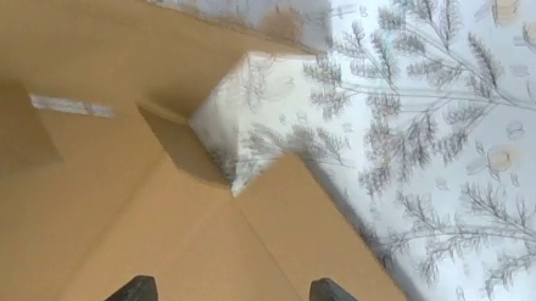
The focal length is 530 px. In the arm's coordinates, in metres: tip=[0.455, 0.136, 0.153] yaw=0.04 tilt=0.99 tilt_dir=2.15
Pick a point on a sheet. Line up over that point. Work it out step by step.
Sheet: at (512, 113)
Where the gripper would land: (416, 238)
Gap right in the picture ≈ 0.042 m
Gap up in the picture ≈ 0.059 m
Picture right, in the arm's axes = (cos(yaw), sin(yaw)) = (cos(0.04), sin(0.04)) = (0.999, 0.040)
Picture up, in the arm's axes = (-sin(yaw), cos(yaw)) = (-0.040, 0.999)
Move = gap right × picture right + gap up × picture up = 0.042 × (0.999, 0.040) + 0.059 × (-0.040, 0.999) = (0.040, 0.061) m
Goal = tip + move = (0.455, 0.136) + (0.040, 0.061) = (0.495, 0.197) m
Distance to move = √(0.040² + 0.061²) = 0.073 m
Lined up already (within 0.02 m)? 0.073 ≥ 0.02, so no
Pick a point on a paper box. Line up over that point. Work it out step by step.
Paper box: at (20, 202)
Where the gripper would land: (416, 238)
Gap right in the picture ≈ -0.207 m
Gap up in the picture ≈ 0.018 m
Picture right, in the arm's axes = (cos(yaw), sin(yaw)) = (cos(0.04), sin(0.04)) = (0.999, 0.040)
Picture up, in the arm's axes = (-sin(yaw), cos(yaw)) = (-0.040, 0.999)
Move = gap right × picture right + gap up × picture up = -0.207 × (0.999, 0.040) + 0.018 × (-0.040, 0.999) = (-0.208, 0.010) m
Goal = tip + move = (0.455, 0.136) + (-0.208, 0.010) = (0.247, 0.146) m
Distance to move = √((-0.208)² + 0.010²) = 0.208 m
Lined up already (within 0.02 m)? 0.208 ≥ 0.02, so no
